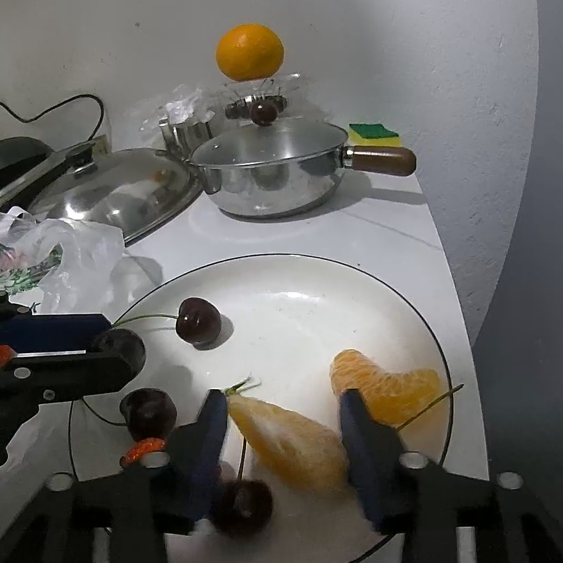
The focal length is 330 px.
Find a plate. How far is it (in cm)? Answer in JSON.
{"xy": [292, 311], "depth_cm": 20.5}
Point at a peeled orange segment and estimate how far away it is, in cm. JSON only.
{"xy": [394, 399], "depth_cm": 12.4}
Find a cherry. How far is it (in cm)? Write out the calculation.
Position in the image: (199, 321)
Edge pixels: (178, 315), (221, 329)
Span in the image = √((221 - 178)² + (329 - 315)²) = 45 px
True span ≈ 2.6 cm
Distance from the camera = focal length × true span / span in the image = 330 × 2.6 / 45 = 19.1 cm
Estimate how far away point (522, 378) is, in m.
0.349
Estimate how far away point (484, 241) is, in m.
0.609
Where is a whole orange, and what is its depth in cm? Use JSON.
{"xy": [250, 51], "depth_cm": 33.4}
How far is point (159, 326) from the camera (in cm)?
19.9
